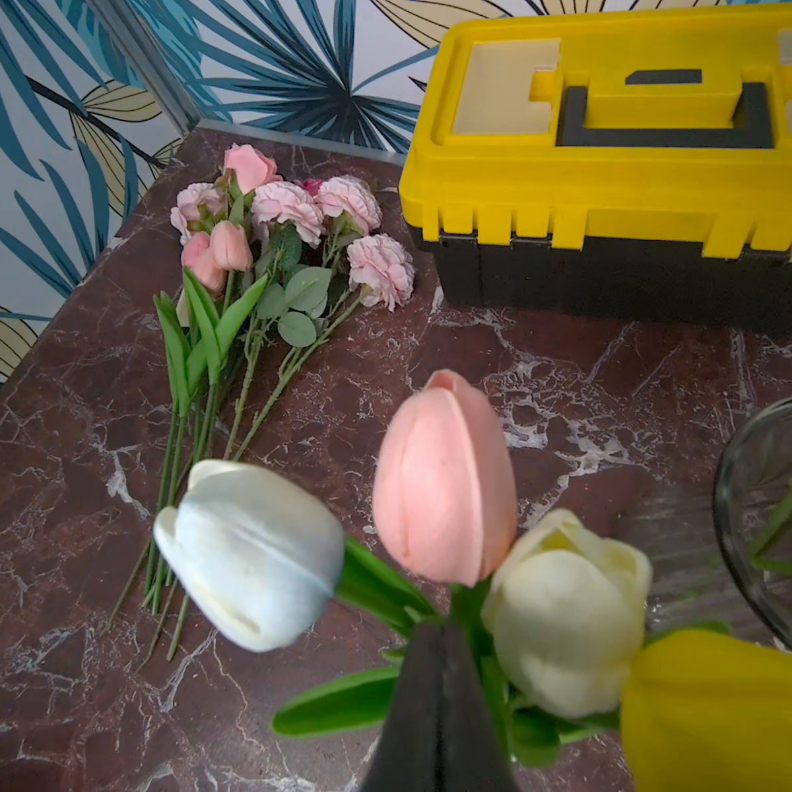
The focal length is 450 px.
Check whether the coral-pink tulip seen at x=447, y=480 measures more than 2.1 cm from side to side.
yes
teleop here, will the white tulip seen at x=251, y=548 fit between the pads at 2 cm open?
no
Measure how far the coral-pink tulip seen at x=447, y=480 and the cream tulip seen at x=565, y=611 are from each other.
About 3.3 cm apart.
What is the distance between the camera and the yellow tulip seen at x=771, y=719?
That's 6.5 cm.
